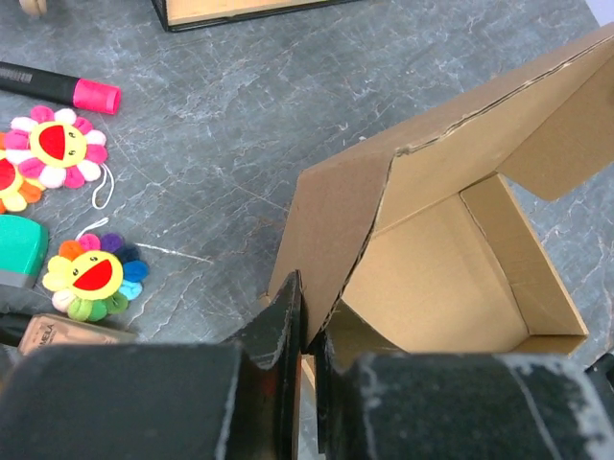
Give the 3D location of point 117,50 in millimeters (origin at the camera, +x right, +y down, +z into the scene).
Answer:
(-188, -175, 359)

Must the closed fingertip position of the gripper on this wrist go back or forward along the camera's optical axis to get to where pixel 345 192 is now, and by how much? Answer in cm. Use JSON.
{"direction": "back", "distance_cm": 3.4}

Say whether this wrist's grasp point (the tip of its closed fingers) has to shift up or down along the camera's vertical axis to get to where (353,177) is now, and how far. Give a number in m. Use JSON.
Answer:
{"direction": "up", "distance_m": 0.035}

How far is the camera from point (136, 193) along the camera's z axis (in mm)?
334

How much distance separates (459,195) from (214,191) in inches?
10.40

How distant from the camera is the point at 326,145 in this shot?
1.316 feet

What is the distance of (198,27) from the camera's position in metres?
0.387

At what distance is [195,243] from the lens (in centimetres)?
33.9

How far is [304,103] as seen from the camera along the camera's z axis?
1.330 ft

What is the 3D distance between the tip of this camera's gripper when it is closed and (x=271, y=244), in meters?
0.213

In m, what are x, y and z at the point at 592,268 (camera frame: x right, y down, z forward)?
(0.355, 0.048, 0.471)

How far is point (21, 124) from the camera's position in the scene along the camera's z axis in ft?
0.970

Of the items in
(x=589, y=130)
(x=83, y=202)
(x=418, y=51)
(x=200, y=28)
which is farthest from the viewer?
(x=418, y=51)

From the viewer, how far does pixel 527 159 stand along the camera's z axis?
1.057 feet

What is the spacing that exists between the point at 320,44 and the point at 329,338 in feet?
1.380

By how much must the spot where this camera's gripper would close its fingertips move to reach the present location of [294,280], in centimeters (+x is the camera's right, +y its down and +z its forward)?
(-0.4, -0.2, -2.2)

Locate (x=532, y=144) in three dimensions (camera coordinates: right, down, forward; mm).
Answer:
(183, -72, 309)

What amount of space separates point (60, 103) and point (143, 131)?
0.230 ft

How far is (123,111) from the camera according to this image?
347 mm

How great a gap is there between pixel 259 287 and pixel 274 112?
0.182 m

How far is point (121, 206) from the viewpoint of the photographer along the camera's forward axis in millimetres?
328

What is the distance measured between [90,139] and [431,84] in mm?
382

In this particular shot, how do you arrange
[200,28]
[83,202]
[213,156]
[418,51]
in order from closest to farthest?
1. [83,202]
2. [213,156]
3. [200,28]
4. [418,51]

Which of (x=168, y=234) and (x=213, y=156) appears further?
(x=213, y=156)

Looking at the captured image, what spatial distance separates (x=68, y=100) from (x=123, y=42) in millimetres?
85

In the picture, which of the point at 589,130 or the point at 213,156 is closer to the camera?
the point at 589,130

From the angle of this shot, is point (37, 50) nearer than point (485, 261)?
Yes
